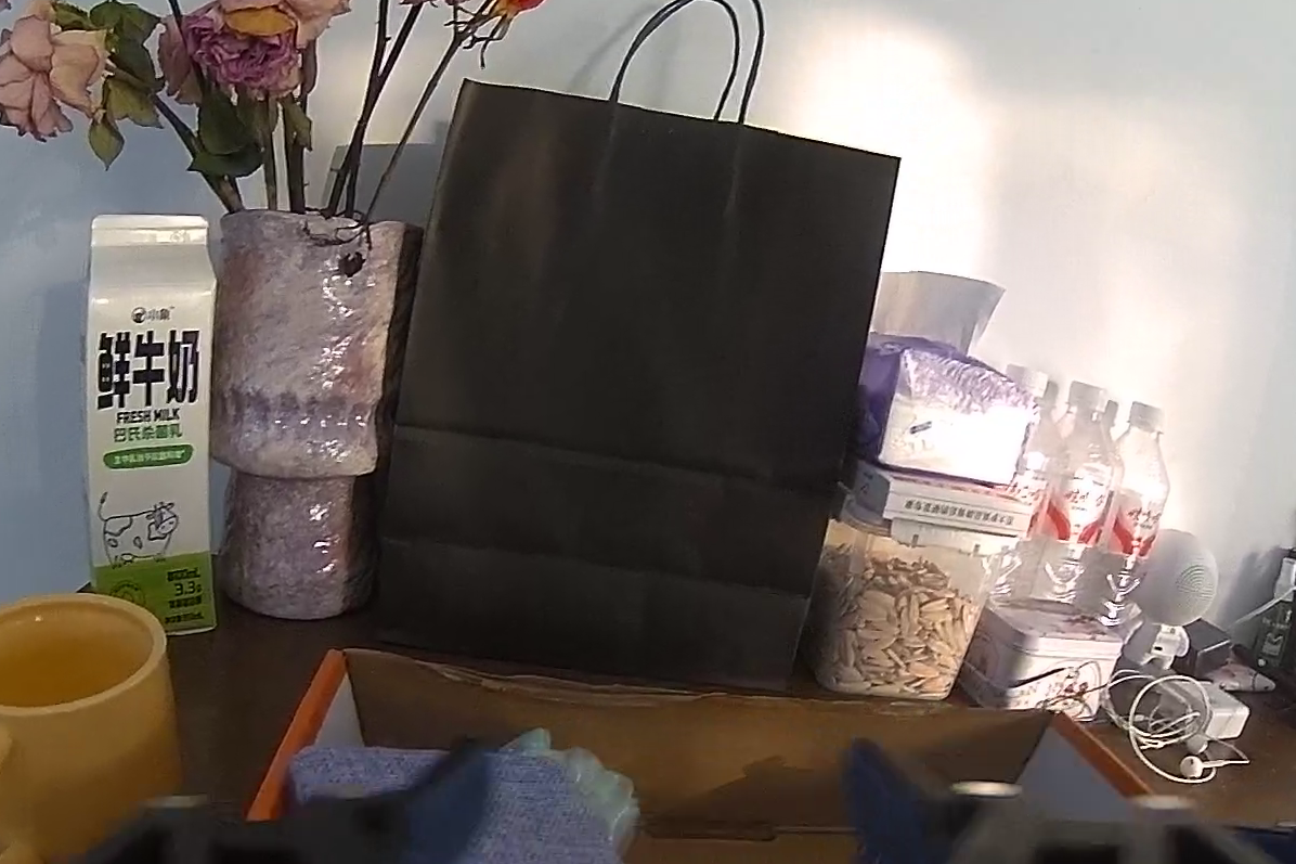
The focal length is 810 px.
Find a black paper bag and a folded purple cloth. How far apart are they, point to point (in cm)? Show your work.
Black paper bag: pixel (633, 384), depth ~ 44.5 cm
Folded purple cloth: pixel (525, 839), depth ~ 22.2 cm
Difference across the image ~ 17.9 cm
Depth difference = 44.5 - 22.2 = 22.3 cm
Straight-line distance = sqrt(difference across the image**2 + depth difference**2) = sqrt(17.9**2 + 22.3**2) = 28.6 cm
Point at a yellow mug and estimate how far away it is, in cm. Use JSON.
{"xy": [64, 709], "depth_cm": 20.6}
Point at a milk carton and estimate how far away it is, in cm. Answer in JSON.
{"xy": [153, 416], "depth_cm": 36.1}
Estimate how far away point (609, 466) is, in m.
0.46
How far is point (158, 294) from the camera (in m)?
0.34
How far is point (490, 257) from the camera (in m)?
0.42
